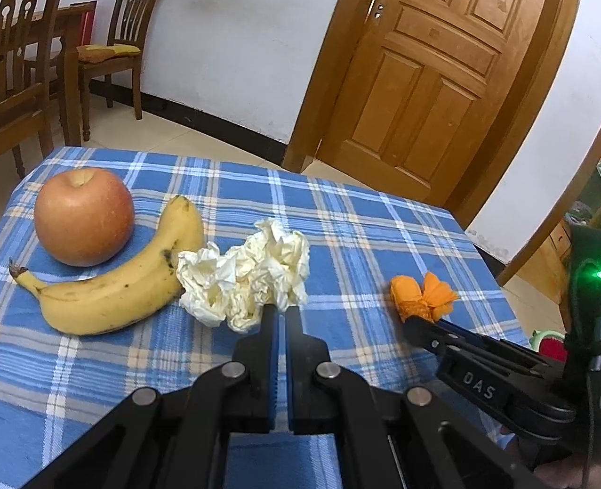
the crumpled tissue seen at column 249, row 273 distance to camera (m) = 0.13
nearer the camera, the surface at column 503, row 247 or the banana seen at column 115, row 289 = banana seen at column 115, row 289
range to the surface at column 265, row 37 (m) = 1.08
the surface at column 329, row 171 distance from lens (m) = 1.57
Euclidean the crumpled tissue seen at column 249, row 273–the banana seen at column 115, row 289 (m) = 0.08
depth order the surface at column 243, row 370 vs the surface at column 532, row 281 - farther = surface at column 532, row 281
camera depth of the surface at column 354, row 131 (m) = 1.45
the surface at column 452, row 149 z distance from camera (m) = 1.28
